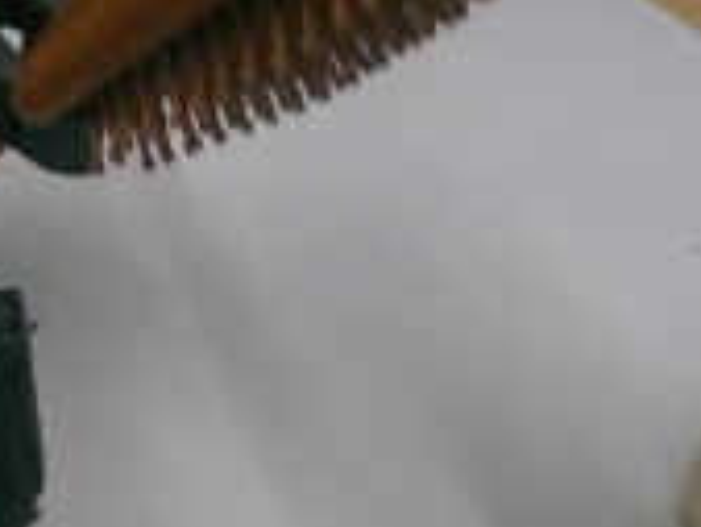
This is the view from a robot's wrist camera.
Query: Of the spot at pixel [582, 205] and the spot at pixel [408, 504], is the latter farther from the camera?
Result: nope
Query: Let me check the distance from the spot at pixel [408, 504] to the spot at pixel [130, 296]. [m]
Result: 0.134
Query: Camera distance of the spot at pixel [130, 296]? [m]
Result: 0.336
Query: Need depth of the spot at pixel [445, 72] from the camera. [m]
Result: 0.483
